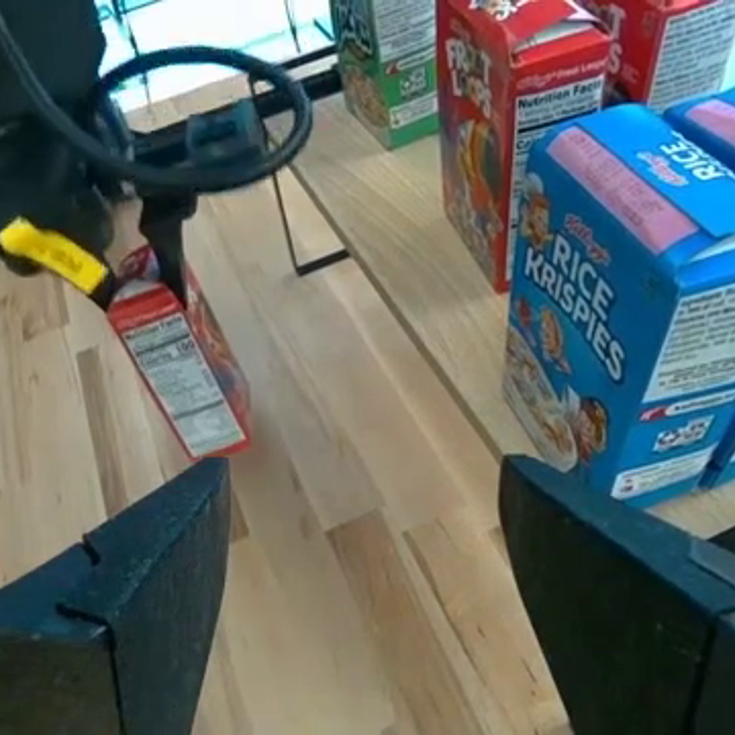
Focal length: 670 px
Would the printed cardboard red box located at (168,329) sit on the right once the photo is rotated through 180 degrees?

Yes.

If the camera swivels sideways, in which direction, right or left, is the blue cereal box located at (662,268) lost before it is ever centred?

Left.

